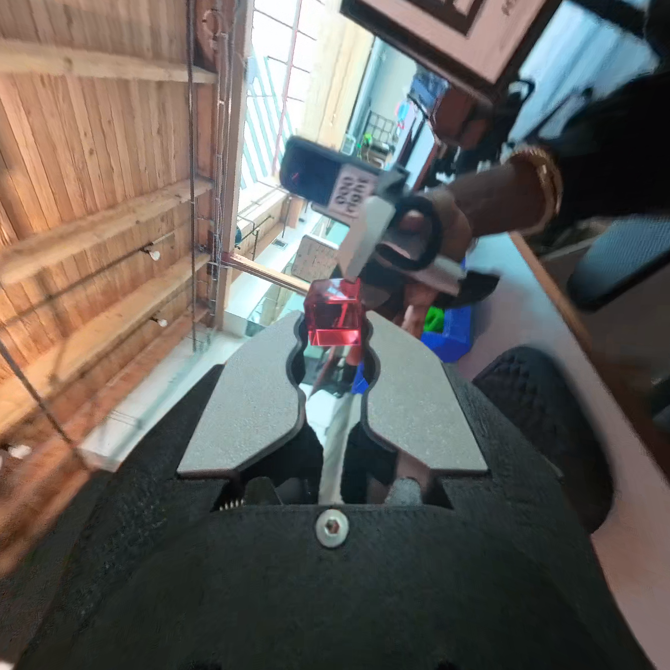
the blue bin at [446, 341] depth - 41.0 centimeters.
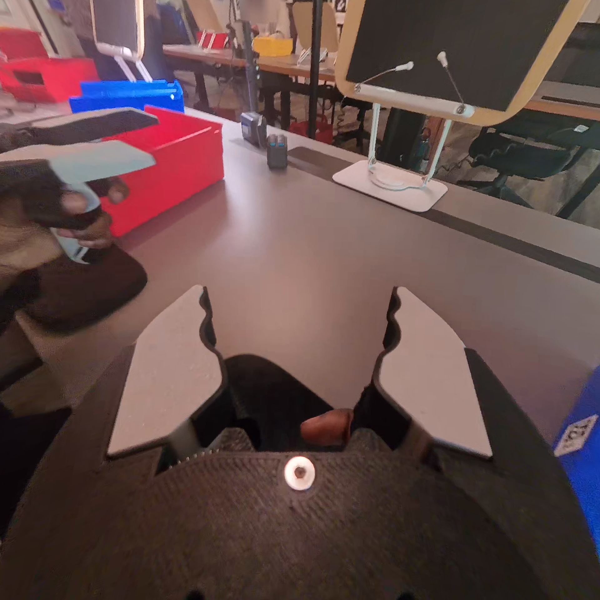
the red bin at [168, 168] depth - 42.3 centimeters.
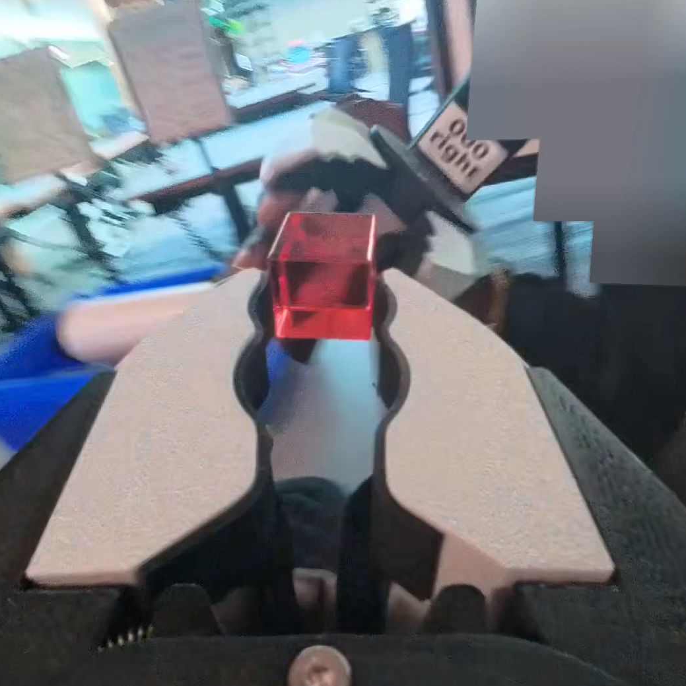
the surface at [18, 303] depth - 326.1 centimeters.
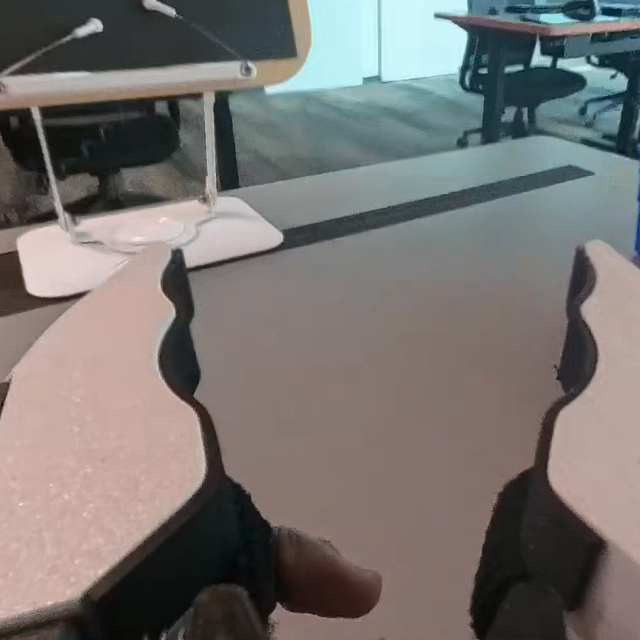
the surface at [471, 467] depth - 32.3 centimeters.
